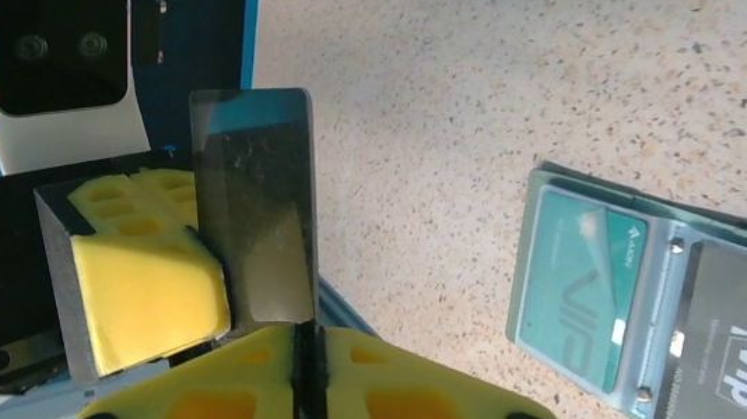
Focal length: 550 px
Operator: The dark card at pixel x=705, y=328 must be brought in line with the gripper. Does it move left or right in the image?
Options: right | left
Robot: left
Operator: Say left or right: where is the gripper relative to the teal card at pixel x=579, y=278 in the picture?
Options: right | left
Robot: left
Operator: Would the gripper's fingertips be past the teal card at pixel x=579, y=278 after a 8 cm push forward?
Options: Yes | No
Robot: No
